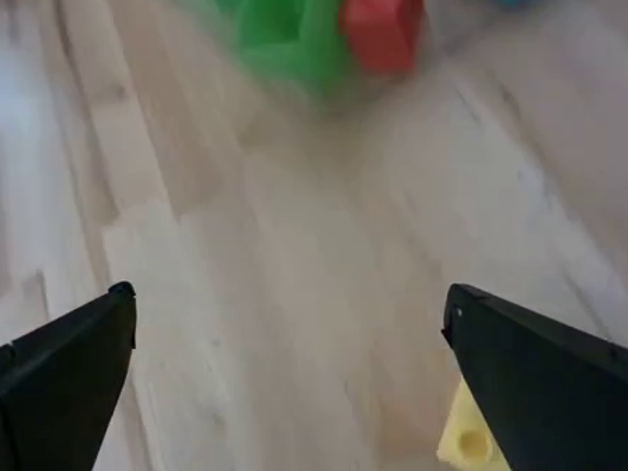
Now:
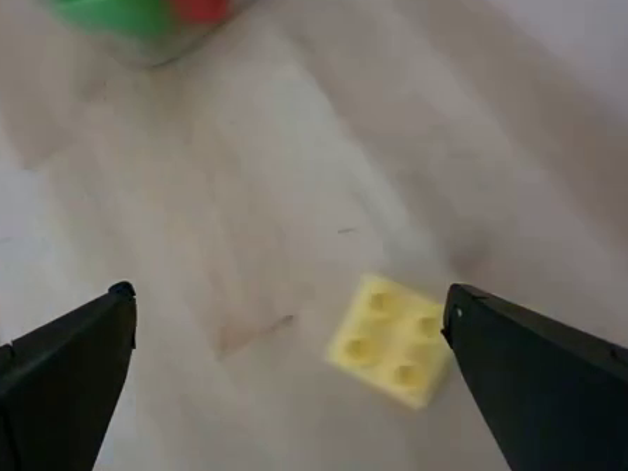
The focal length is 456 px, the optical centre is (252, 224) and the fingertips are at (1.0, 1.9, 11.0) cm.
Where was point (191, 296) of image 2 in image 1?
[343, 371]
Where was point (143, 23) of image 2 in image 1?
[322, 73]
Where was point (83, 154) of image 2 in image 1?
[236, 199]
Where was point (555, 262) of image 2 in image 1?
out of view
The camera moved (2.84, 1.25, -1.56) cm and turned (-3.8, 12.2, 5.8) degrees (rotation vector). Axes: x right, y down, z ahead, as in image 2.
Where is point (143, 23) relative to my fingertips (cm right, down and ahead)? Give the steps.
Match in image 1: (322, 73)
Lens distortion: small
With the camera's turn undone = (322, 73) rotated by (3.8, -12.2, -5.8) degrees = (208, 38)
Disparity in x = 208 - 143 = 65 px
Pixels from centre = 208 - 252 = -44 px
Depth = (focal length · move right - pixels from centre · move ahead) / disparity = (456 · 2.84 - (-44) · (-1.56)) / 65 = (1295.04 - 68.64) / 65 = 1226.4 / 65 = 18.9 cm
Right of the camera = (x - centre x) · depth / focal length = (143 - 252) · 18.9 / 456 = -4.5 cm
Down from the camera = (y - centre y) · depth / focal length = (23 - 224) · 18.9 / 456 = -8.3 cm
Offset = (right, down, depth) - fingertips = (-4.5, -8.3, 18.9) - (1.0, 1.9, 11.0) = (-5.5, -10.2, 7.9) cm
Between the fingers? no
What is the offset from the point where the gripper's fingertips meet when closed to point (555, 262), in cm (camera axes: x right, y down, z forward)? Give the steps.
Match in image 1: out of view, so can't triangulate
Estimated depth ≈ 14.8 cm
Right of the camera ≈ 10.0 cm
Down from the camera ≈ 1.3 cm
Offset = (right, down, depth) - fingertips = (10.0, 1.3, 14.8) - (1.0, 1.9, 11.0) = (9.0, -0.6, 3.8) cm
Between the fingers? no
